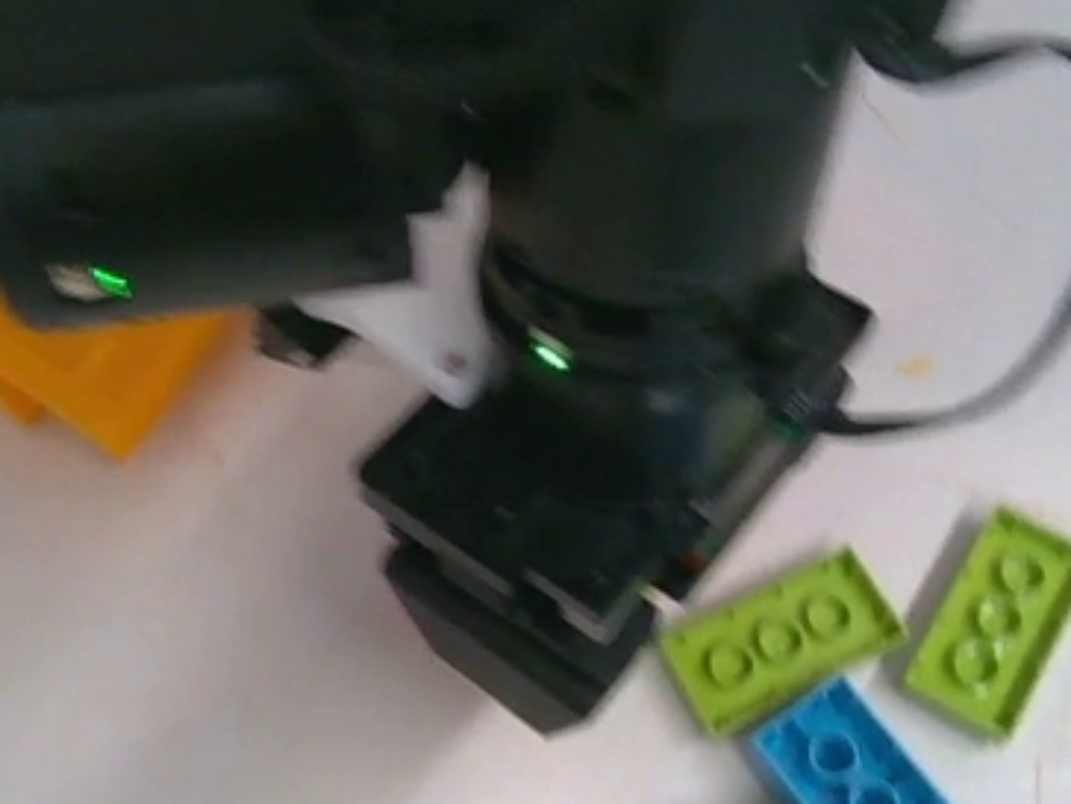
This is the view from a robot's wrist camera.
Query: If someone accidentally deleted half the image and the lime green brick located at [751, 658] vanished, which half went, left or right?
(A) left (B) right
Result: (B) right
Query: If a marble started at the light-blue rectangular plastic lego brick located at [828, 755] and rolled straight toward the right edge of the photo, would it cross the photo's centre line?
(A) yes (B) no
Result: (B) no
